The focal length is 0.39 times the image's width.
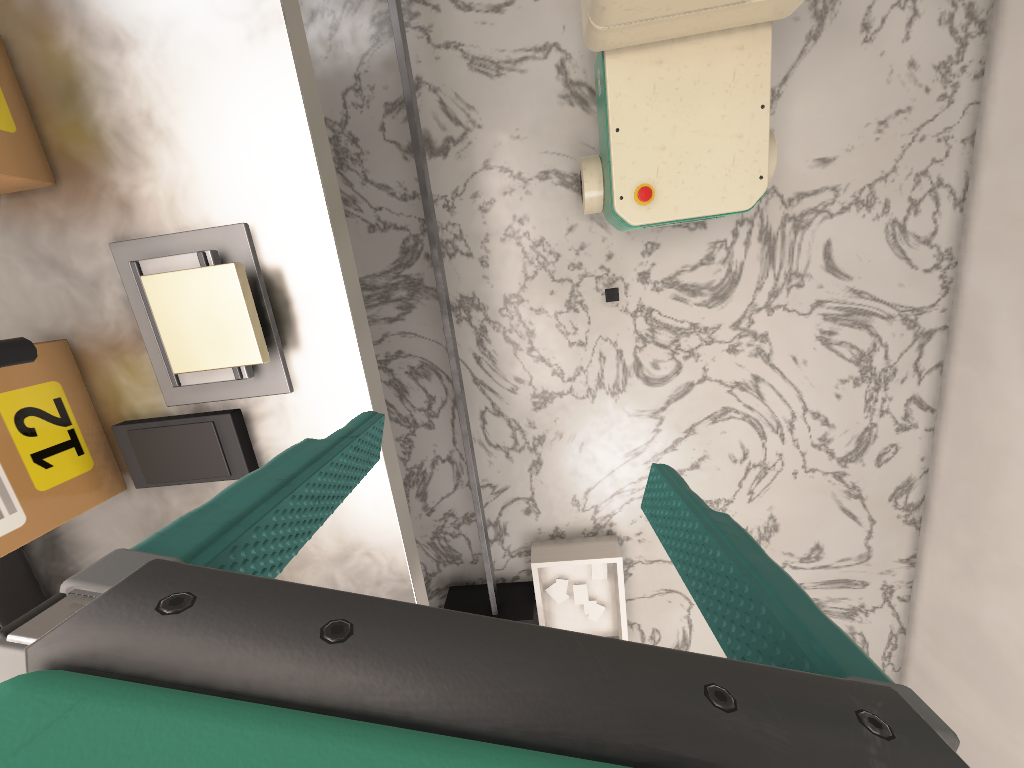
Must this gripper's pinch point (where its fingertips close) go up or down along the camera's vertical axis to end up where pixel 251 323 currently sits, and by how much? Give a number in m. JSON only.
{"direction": "up", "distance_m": 0.100}

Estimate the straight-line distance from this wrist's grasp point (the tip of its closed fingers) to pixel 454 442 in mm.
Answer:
1257

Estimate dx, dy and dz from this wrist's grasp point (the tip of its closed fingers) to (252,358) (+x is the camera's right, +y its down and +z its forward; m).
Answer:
(-0.276, -0.064, 0.243)

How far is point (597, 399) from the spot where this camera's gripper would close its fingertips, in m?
1.19

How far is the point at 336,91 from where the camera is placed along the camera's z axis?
1.17 m

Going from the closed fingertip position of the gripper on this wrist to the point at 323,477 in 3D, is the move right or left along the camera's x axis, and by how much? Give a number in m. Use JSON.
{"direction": "left", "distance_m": 0.064}

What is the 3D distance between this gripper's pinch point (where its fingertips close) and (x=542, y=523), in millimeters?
1376

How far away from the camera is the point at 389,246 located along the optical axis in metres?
1.28

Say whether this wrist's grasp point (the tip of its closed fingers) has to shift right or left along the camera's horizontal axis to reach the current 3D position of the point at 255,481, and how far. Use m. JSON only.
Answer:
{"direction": "left", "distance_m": 0.074}

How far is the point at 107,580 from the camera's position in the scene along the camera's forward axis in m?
0.08

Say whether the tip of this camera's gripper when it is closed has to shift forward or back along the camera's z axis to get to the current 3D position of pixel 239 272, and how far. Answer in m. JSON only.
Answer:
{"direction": "forward", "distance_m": 0.223}

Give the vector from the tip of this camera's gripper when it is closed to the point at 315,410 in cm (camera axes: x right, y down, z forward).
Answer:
(-23.7, -0.6, 30.3)

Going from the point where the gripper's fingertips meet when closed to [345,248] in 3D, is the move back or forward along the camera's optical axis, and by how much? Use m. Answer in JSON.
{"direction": "forward", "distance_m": 0.270}

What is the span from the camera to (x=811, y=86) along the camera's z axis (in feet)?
3.62

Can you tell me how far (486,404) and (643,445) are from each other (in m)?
0.54

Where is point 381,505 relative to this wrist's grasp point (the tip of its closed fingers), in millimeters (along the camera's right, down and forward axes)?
(-167, 117, 333)

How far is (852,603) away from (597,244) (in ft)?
5.09

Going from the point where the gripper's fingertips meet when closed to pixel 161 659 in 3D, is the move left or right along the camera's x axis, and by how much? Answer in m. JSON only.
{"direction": "left", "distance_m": 0.046}

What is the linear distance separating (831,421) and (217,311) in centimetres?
160.2

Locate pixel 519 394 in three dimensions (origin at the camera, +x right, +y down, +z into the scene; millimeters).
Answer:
(24, 34, 1376)
